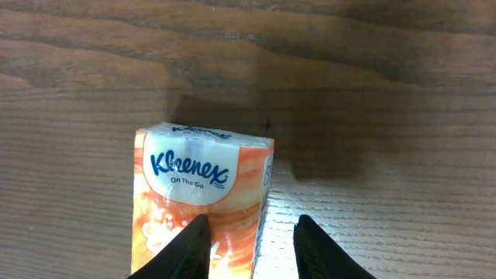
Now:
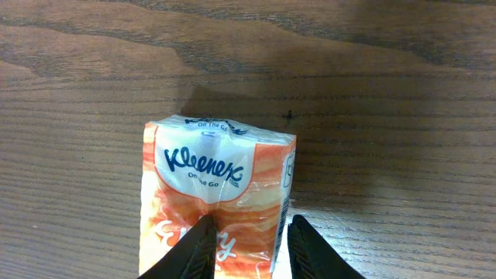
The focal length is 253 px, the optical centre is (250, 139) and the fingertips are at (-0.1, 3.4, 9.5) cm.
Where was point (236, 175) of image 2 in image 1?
[222, 177]
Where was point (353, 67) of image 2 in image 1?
[322, 82]
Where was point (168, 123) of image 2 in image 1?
[156, 130]
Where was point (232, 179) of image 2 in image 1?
[216, 182]
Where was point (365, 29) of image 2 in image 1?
[332, 49]
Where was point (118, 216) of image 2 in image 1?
[112, 217]
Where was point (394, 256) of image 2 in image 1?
[360, 248]
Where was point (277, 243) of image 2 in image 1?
[258, 238]
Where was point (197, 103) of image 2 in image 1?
[184, 112]
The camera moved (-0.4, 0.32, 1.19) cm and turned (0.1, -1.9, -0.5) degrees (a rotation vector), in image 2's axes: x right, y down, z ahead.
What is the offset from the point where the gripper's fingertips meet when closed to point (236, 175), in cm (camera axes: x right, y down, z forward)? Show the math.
Same point in image 1: (222, 177)
Lens distortion: small
Without the rotation = (222, 177) rotated by (-0.1, 1.9, 0.5) degrees = (230, 177)
Disparity in x = 230 - 236 = -6 px, too small to triangulate
Depth by eye ≈ 8.0 cm
Right of the camera = (x - centre x) · depth / focal length = (236 - 250) · 8.0 / 253 = -0.4 cm
Down from the camera = (y - centre y) · depth / focal length = (175 - 139) · 8.0 / 253 = 1.1 cm
From the fingertips = (right, down, depth) - fingertips = (-0.4, 1.1, 8.0) - (-0.1, 3.4, 9.5) = (-0.3, -2.3, -1.5) cm
Is that point where the fingertips would close? no
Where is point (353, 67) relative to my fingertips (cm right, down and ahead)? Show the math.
Same point in image 1: (322, 82)
Lens distortion: small
Without the rotation = (322, 82) rotated by (-0.1, 1.9, 0.5) degrees = (332, 83)
Disparity in x = 332 - 353 = -21 px
Pixels from centre = 332 - 250 = 82 px
Depth = (focal length · move right - pixels from centre · move ahead) / disparity = (253 · (-0.4) - 82 · 1.19) / (-21) = (-101.2 - 97.58) / (-21) = -198.78 / (-21) = 9.5 cm
Right of the camera = (x - centre x) · depth / focal length = (353 - 250) · 9.5 / 253 = 3.9 cm
Down from the camera = (y - centre y) · depth / focal length = (67 - 139) · 9.5 / 253 = -2.7 cm
From the fingertips = (right, down, depth) - fingertips = (3.9, -2.7, 9.5) - (-0.1, 3.4, 9.5) = (4.0, -6.1, 0.0) cm
Is that point where the fingertips would close? no
